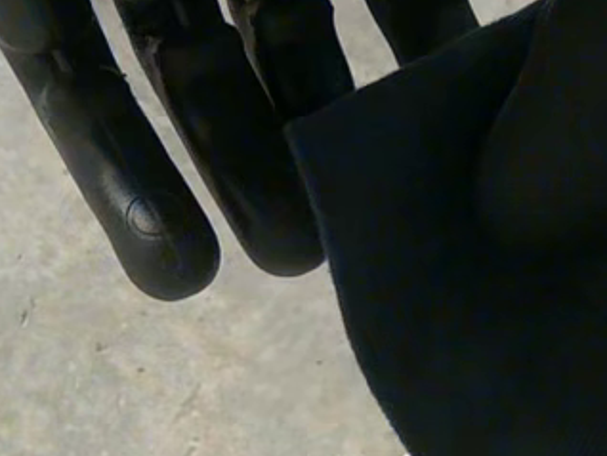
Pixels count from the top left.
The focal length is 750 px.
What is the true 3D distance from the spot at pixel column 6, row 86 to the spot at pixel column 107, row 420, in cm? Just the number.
23
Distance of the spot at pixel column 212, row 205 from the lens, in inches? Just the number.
21
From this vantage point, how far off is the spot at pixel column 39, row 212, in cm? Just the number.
51
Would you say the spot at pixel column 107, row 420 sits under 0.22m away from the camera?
no
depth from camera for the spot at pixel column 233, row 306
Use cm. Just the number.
52
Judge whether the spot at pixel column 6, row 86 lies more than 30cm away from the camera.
yes
